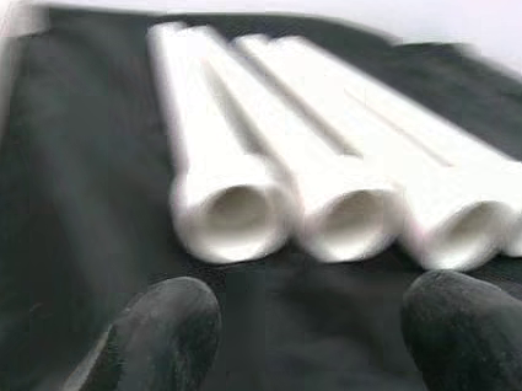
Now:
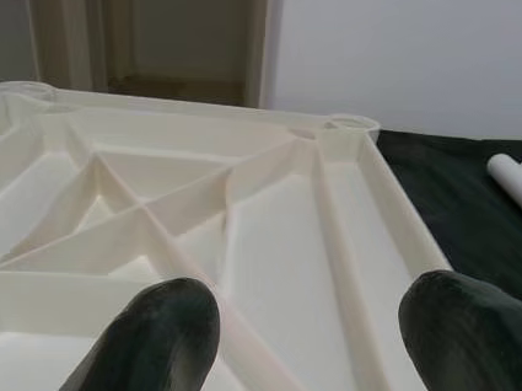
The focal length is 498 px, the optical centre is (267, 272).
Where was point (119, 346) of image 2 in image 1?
on the gripper
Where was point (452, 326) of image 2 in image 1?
on the gripper
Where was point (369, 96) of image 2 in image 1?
out of view
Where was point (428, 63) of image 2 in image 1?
out of view
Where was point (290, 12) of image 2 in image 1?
out of view
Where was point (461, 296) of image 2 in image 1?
on the gripper
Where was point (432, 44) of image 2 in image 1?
out of view
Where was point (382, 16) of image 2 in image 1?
out of view
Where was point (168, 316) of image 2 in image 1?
on the gripper
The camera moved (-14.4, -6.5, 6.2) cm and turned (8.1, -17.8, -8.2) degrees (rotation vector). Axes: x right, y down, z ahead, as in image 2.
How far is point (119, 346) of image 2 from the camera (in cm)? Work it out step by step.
Match in image 1: it moves with the camera, so can't triangulate
Depth ≈ 6.9 cm
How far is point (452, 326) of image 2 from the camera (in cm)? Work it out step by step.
Match in image 1: it moves with the camera, so can't triangulate
Depth ≈ 8.0 cm
